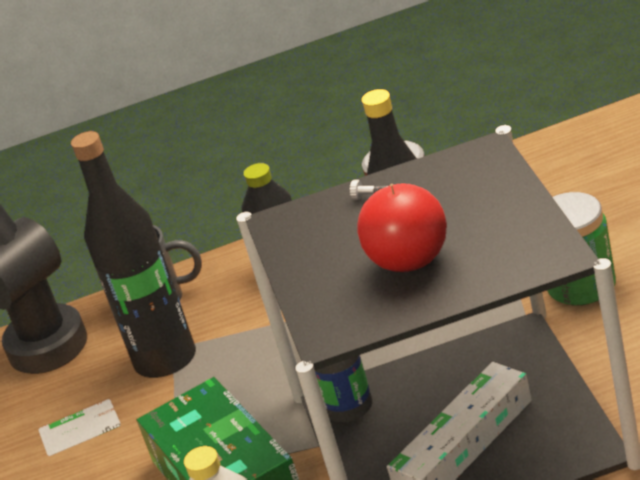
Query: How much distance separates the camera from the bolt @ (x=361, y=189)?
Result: 1.62 m
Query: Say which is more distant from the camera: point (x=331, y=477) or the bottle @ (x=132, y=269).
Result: The bottle @ (x=132, y=269)
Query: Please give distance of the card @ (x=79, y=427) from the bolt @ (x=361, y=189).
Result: 0.46 m
